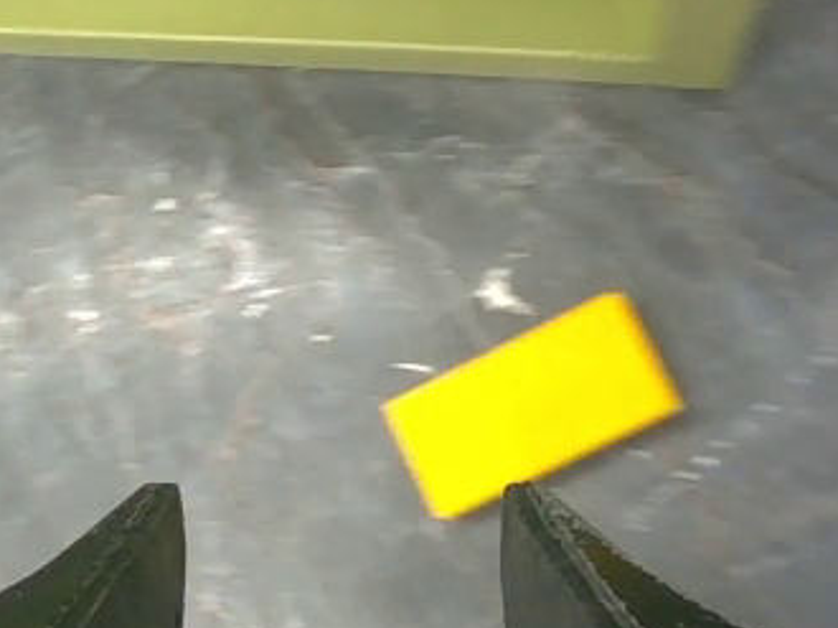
Sanity check: how long is the yellow block at column 549, row 397 really? Give it in mm. Leave out the unit.
52

Measure the width of the yellow block at column 549, row 397 from the image. Give it in mm. Leave out the unit.
25

distance from camera to the yellow block at column 549, row 397? Give it in mm. Leave out the unit.
210

